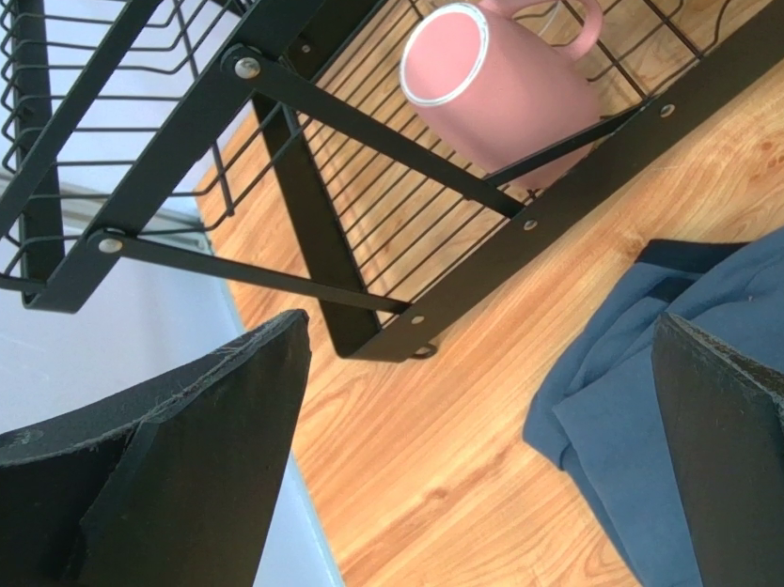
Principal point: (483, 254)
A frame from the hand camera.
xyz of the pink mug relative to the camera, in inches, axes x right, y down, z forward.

(0.3, -3.3, 12.2)

